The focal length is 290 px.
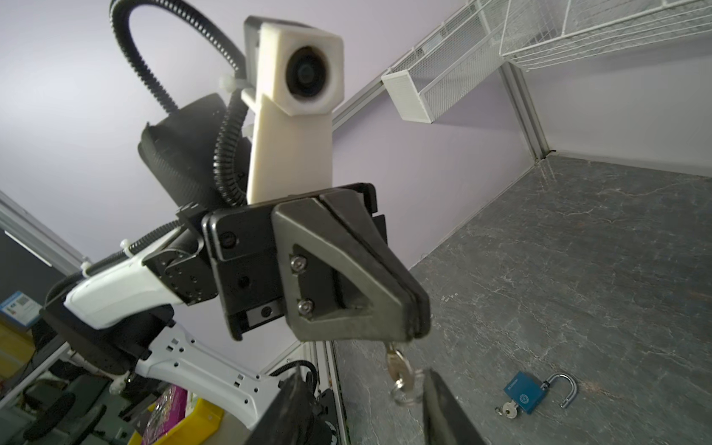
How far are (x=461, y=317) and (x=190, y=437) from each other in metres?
0.71

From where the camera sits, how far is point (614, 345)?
0.36 metres

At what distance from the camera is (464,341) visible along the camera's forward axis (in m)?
0.49

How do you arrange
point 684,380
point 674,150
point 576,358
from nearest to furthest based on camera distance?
point 684,380 < point 576,358 < point 674,150

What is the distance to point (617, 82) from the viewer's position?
50.7cm

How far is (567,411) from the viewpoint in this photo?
0.34 meters

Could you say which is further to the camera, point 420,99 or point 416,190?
point 416,190

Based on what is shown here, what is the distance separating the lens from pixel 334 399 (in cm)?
57.1

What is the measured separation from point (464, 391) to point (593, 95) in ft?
1.92

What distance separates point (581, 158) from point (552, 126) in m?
0.11

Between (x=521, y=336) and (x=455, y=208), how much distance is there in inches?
15.09

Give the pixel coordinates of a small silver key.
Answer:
(397, 365)

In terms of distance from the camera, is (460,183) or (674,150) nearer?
(674,150)

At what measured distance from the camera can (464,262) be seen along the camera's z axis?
2.065ft

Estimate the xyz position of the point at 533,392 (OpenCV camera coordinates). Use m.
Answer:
(0.233, 0.208, 0.365)

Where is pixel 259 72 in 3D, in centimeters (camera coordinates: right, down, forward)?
(-4.2, -6.1, 12.7)

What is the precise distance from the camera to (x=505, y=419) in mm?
374

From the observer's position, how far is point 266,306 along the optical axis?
0.523 ft
